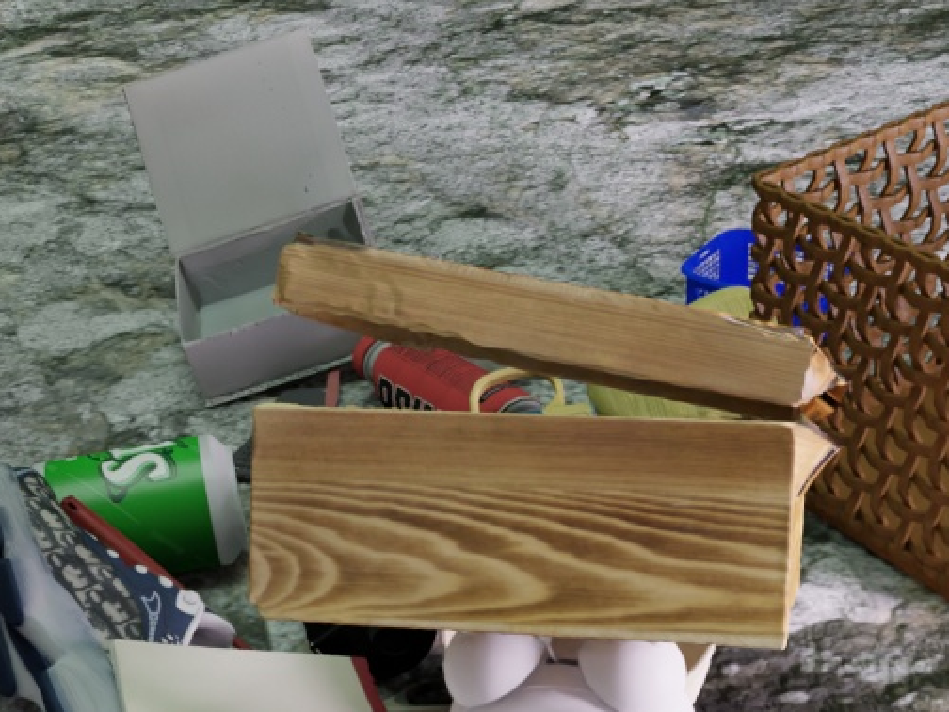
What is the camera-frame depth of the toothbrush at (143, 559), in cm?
105.7
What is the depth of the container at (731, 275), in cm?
131.1
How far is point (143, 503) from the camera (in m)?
1.09
